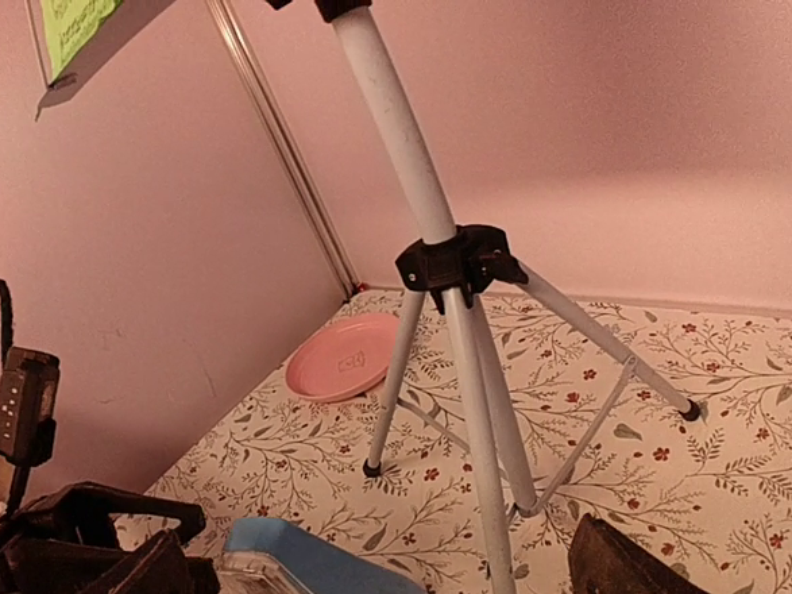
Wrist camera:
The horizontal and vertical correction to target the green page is 20 centimeters left and 17 centimeters up.
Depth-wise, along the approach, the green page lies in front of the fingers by 21 centimeters.
